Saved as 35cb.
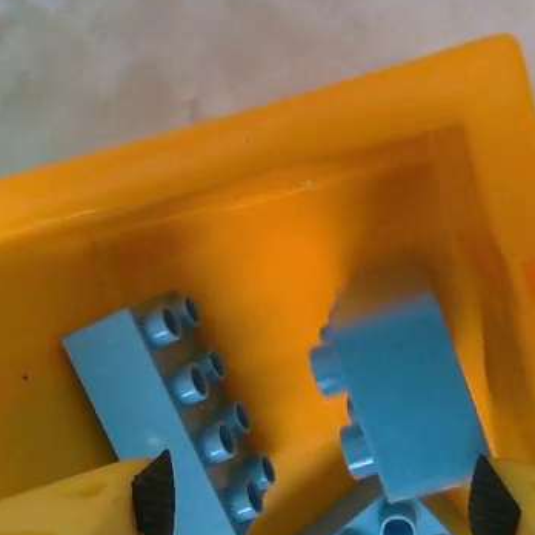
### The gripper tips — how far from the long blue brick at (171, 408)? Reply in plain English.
Measured at the fingertips, my distance to the long blue brick at (171, 408) is 6.0 centimeters.

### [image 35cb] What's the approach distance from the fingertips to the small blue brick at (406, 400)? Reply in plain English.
Counting only the direction the gripper points, the small blue brick at (406, 400) is ahead of the jaw tips by 2.9 centimeters.

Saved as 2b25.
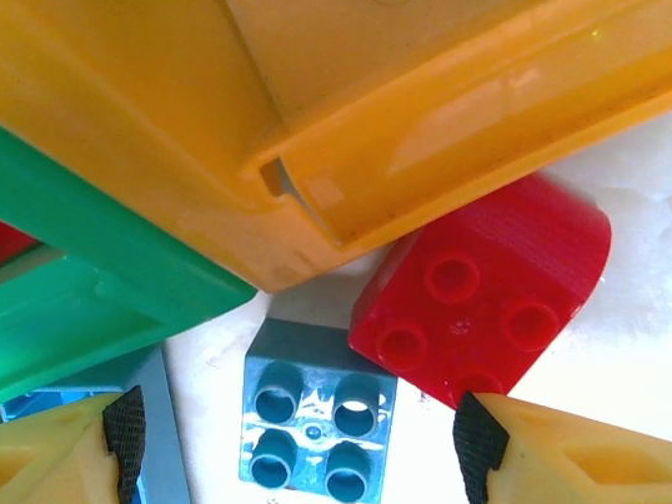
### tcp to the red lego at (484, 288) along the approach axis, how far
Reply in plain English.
Only counting the approach direction, the red lego at (484, 288) is forward of the fingertip plane by 0.8 centimeters.

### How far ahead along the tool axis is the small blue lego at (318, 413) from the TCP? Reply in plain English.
Looking down the gripper's axis, the fingertips are behind the small blue lego at (318, 413) by 0.7 centimeters.

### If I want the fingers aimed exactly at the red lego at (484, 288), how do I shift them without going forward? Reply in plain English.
To point right at the red lego at (484, 288), I need to shift 3.4 centimeters to the right and 2.3 centimeters up.

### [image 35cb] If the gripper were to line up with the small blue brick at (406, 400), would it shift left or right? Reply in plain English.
To line up with the small blue brick at (406, 400), the gripper must shift right.

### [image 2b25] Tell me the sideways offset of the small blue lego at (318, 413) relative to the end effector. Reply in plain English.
Seen from the wrist camera, the small blue lego at (318, 413) is offset from the fingertips by 0.4 centimeters to the right.

